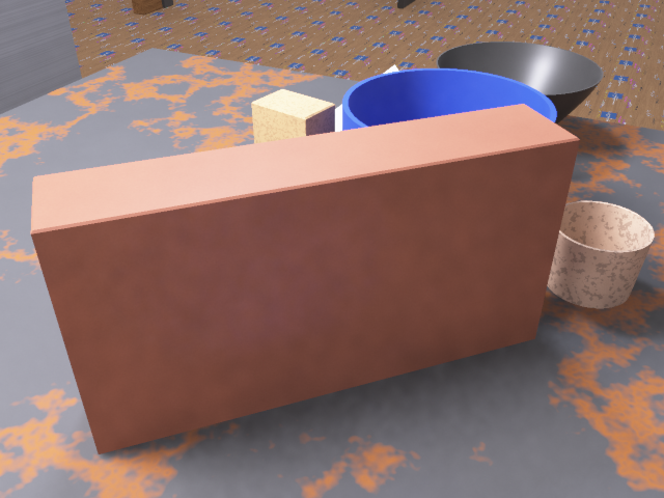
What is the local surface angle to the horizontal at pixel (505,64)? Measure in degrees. 58°.
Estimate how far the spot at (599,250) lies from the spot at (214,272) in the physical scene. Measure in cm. 19.0 cm.
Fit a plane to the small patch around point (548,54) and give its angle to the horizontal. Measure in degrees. 66°.
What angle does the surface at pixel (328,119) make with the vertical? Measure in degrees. 0°.
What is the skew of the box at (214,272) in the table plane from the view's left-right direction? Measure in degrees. 20°.
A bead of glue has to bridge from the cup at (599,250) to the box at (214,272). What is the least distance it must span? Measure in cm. 2.8 cm.
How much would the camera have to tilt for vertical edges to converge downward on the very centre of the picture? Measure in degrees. 56°.
